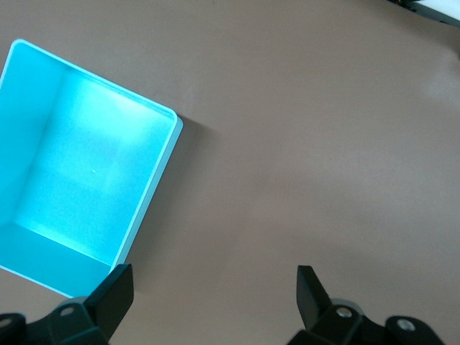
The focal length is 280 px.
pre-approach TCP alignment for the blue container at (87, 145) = Left 0.244 m and up 0.086 m.
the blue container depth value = 0.484 m.
